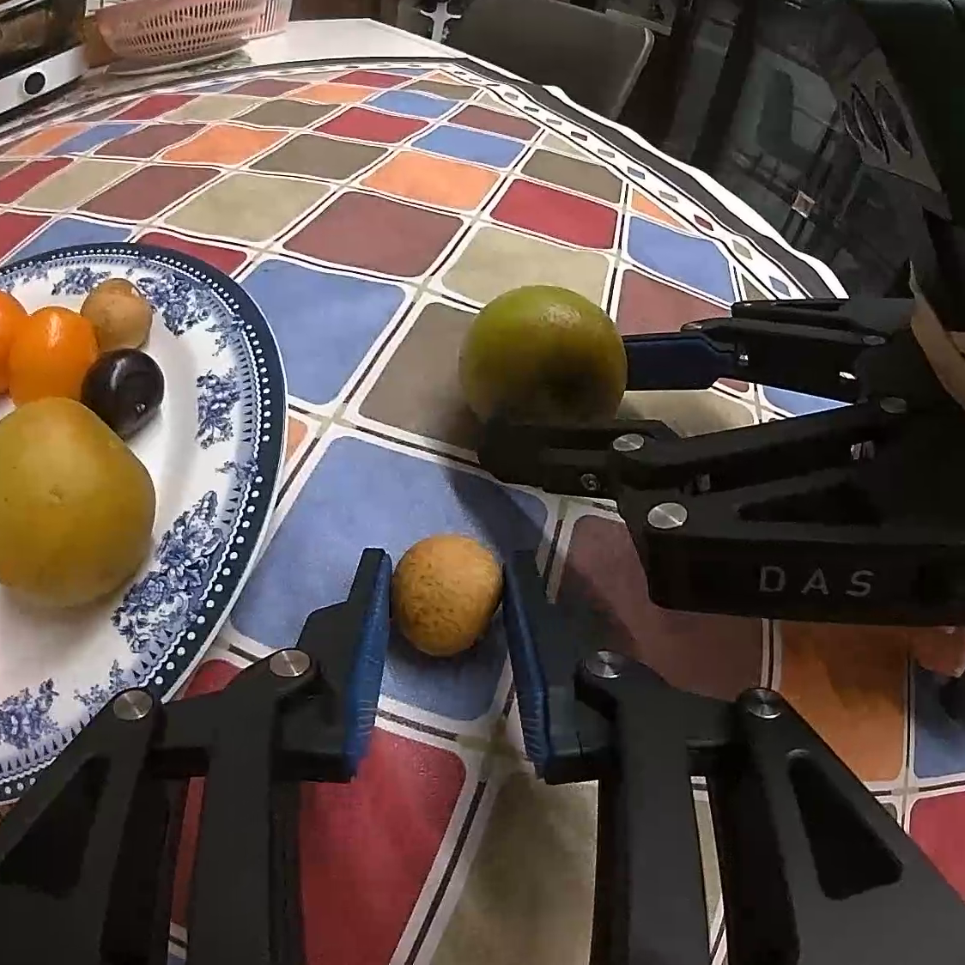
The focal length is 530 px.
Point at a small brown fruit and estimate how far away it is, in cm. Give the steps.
Pixel: (447, 594)
Edge pixels: (447, 533), (447, 658)
Apparent span = 658 − 533 = 125 px
Actual span ≈ 2.8 cm
Depth = focal length × actual span / apparent span = 530 × 2.8 / 125 = 11.9 cm
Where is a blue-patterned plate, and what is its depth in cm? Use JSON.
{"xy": [229, 398], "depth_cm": 14.6}
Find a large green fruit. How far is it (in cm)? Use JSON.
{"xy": [543, 356], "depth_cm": 13.5}
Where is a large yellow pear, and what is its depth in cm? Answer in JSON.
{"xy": [57, 506], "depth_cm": 8.6}
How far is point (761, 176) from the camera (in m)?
1.055
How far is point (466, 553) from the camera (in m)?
0.115
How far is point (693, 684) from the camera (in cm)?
12.0
